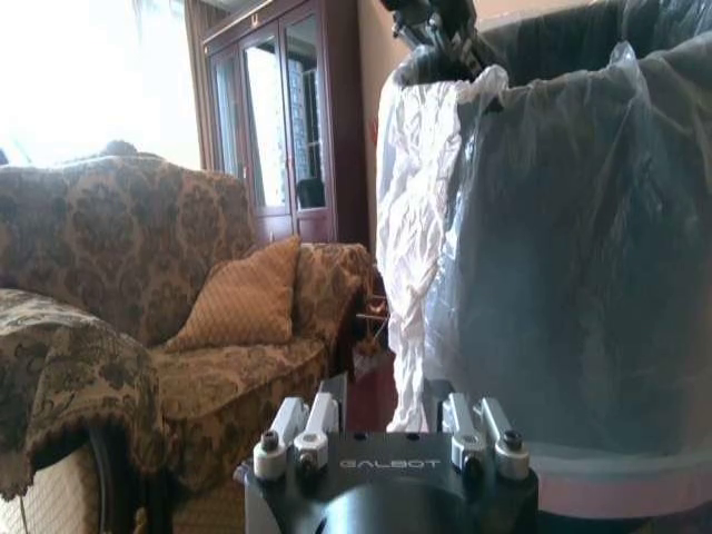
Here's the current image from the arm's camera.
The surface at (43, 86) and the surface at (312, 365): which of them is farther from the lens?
the surface at (43, 86)
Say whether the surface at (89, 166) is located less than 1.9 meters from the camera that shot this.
yes
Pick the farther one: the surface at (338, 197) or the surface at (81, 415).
the surface at (338, 197)
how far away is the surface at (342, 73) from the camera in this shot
around 2.74 meters
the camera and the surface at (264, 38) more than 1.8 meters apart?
yes
